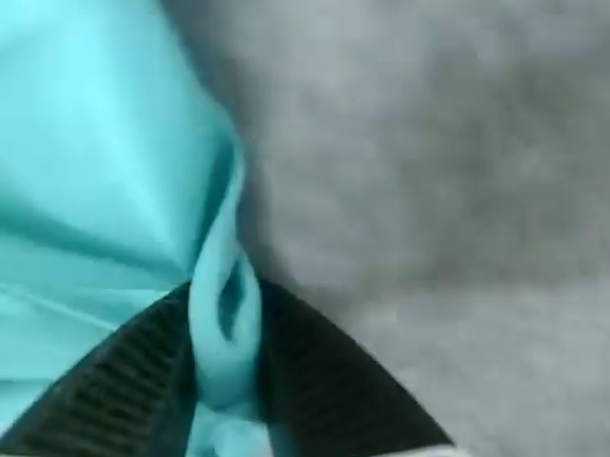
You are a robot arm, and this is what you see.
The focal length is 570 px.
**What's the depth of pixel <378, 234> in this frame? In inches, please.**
4.3 inches.

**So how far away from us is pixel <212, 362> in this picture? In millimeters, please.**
112 millimeters.

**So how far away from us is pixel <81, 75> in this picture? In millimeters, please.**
93 millimeters.

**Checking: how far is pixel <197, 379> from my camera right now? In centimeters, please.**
11.3 centimeters.

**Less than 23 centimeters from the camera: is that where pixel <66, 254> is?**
Yep.

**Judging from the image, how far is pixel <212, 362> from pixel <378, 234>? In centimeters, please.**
4.1 centimeters.

